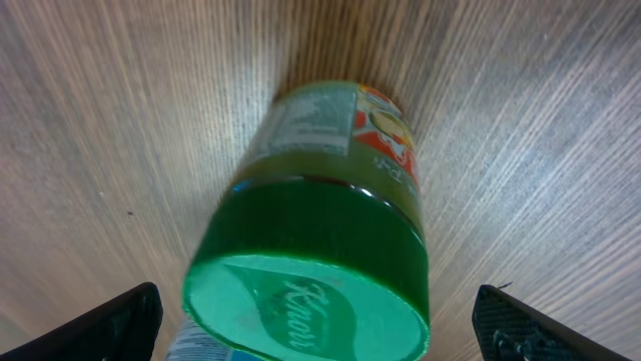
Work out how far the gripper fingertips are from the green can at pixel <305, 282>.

Approximately 2.7 cm.

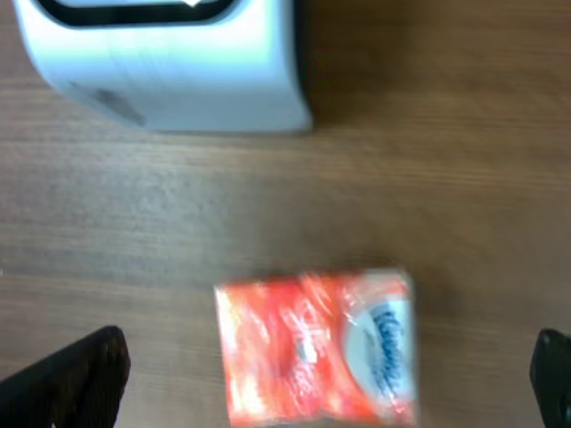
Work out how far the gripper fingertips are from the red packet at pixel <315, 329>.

Approximately 5.7 cm.

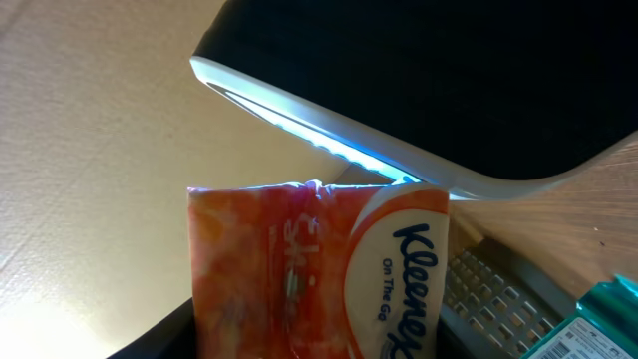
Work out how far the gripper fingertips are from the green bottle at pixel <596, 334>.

Approximately 26.3 cm.

